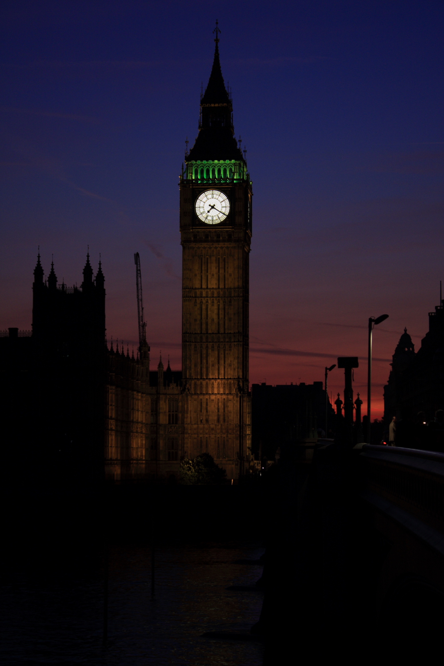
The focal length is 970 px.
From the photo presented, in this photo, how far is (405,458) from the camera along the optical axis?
13.6 m

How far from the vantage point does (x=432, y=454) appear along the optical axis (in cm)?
1156

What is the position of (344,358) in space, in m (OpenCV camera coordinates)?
(3.65, 0.75, 28.83)

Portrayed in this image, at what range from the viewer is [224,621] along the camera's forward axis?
4762 cm

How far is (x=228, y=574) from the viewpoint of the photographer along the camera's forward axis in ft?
211

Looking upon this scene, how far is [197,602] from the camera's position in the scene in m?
54.0

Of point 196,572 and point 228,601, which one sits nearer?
point 228,601

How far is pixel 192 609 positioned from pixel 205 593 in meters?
5.19

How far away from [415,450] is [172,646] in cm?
3236

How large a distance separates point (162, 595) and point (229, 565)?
43.3ft

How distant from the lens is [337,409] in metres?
41.4

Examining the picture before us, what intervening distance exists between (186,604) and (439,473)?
44.6 meters

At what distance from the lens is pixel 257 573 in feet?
212

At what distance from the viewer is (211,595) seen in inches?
2205

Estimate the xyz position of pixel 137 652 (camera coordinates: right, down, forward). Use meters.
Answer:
(-3.60, 13.57, 41.09)

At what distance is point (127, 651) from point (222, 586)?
61.6 feet

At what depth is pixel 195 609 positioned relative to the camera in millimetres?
51500

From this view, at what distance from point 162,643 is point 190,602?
36.4ft

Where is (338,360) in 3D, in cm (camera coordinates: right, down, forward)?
(350, 83, 2916)
